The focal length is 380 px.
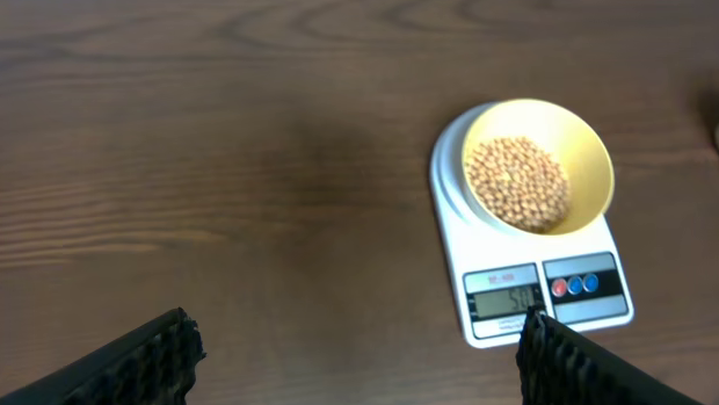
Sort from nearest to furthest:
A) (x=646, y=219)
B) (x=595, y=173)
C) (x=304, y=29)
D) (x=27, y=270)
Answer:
1. (x=595, y=173)
2. (x=27, y=270)
3. (x=646, y=219)
4. (x=304, y=29)

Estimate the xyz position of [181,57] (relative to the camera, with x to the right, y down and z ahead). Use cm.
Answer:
(-20.0, -16.3, 42.2)

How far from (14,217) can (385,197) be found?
347 millimetres

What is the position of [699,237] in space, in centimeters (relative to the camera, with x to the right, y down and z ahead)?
(33.4, 3.4, 36.2)

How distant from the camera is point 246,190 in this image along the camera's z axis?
0.367 meters

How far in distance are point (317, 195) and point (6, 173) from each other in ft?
0.993

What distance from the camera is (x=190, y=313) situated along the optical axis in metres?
0.324

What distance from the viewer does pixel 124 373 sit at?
0.075 meters

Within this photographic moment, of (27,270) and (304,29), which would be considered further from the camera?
(304,29)

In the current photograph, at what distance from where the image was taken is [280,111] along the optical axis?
400 mm

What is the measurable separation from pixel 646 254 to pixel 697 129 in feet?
0.566

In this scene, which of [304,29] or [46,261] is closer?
[46,261]

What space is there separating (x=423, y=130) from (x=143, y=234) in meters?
0.292

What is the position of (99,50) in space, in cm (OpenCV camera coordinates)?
(-29.3, -17.1, 42.2)

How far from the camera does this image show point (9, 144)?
37.7cm

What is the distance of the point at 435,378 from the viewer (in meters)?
0.310

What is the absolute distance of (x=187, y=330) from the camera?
0.313 feet

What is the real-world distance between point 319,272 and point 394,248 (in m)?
0.072

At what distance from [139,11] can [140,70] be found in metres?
0.089

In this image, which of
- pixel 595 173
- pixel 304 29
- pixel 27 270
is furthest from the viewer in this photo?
pixel 304 29

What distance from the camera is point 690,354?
1.060 feet

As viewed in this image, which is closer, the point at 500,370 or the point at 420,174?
the point at 500,370

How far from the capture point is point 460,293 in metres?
0.317
